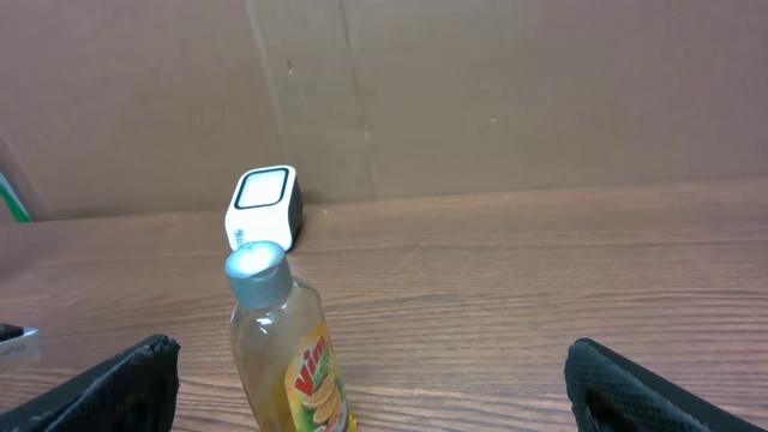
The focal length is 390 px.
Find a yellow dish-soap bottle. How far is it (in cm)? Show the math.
Pixel: (279, 330)
Edge pixels: (234, 357), (326, 330)
Apparent span = √((326 − 234)² + (357 − 330)²) = 96 px
Physical span ≈ 5.3 cm
Depth = focal length × physical span ÷ apparent span = 390 × 5.3 ÷ 96 = 21.5 cm
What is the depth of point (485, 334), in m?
0.347
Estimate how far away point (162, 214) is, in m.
0.766
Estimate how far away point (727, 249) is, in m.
0.399
